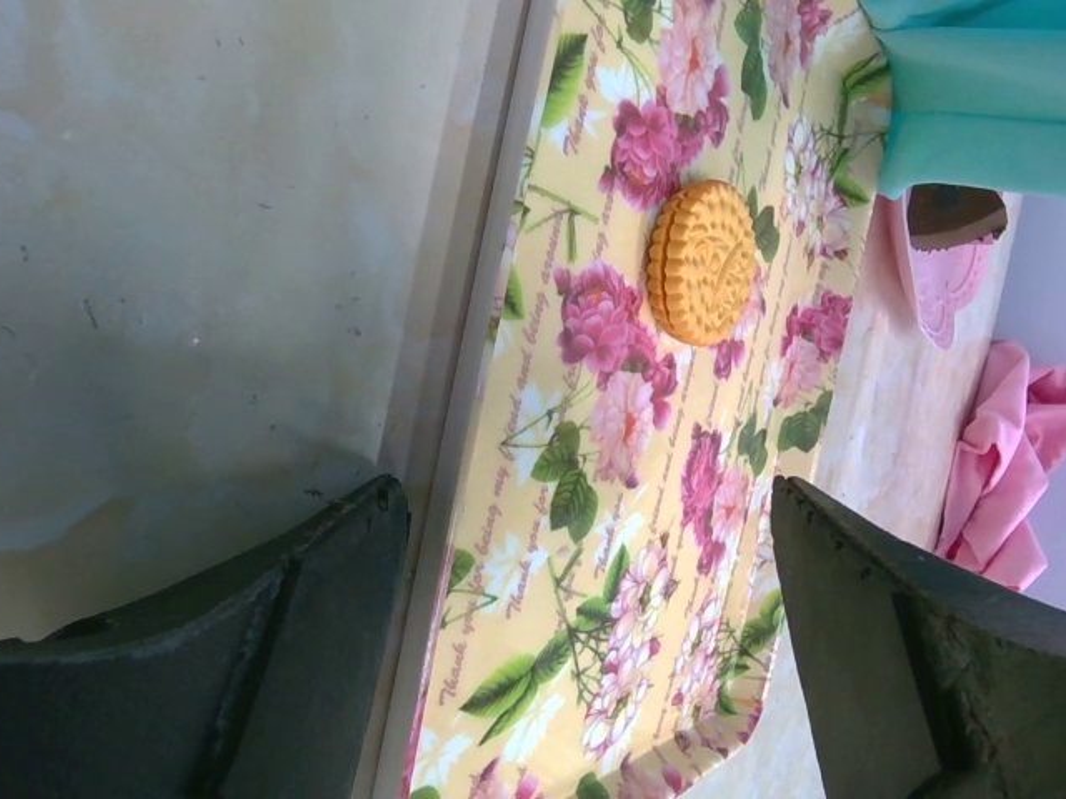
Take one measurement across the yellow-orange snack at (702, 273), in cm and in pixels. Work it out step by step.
Real size ≈ 4.6 cm
Edge pixels: (702, 182), (702, 345)
Size in pixels = 345 − 182 = 163 px
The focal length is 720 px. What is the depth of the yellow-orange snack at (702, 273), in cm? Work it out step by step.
Depth = focal length × real size / size in pixels = 720 × 4.6 / 163 = 20.3 cm
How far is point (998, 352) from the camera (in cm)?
72.4
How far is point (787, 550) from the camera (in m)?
0.136
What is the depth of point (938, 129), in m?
0.279
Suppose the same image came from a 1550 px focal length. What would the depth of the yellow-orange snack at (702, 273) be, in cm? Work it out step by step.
Depth = focal length × real size / size in pixels = 1550 × 4.6 / 163 = 43.7 cm
